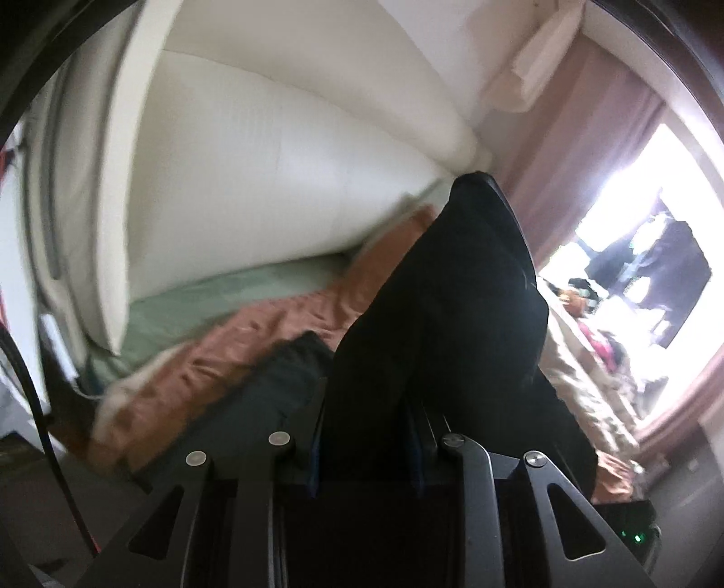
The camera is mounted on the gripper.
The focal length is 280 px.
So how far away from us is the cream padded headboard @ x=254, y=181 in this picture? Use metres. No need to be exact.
0.40 metres
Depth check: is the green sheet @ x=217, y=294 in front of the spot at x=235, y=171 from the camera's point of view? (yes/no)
no
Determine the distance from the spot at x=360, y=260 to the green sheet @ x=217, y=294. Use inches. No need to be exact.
17 inches
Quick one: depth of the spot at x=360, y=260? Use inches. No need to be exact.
31 inches
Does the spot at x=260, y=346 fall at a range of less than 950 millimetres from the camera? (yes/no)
yes
